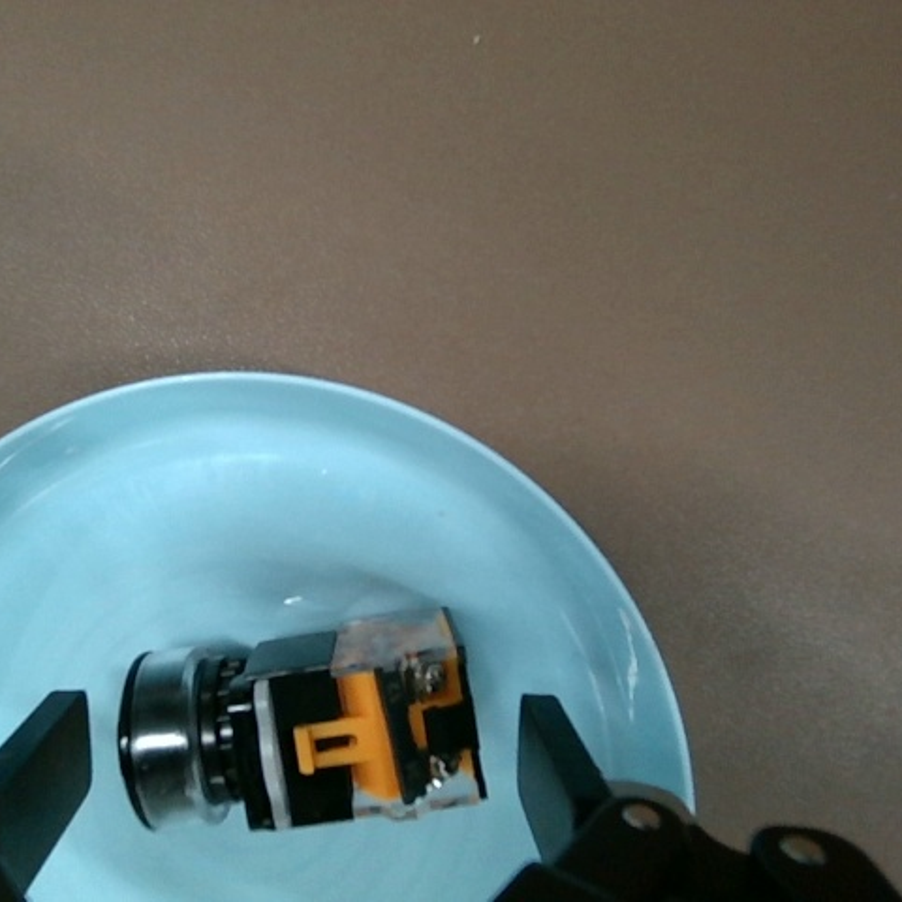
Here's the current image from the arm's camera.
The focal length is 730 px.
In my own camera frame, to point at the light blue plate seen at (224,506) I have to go up.
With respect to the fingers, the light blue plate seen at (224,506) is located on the left.
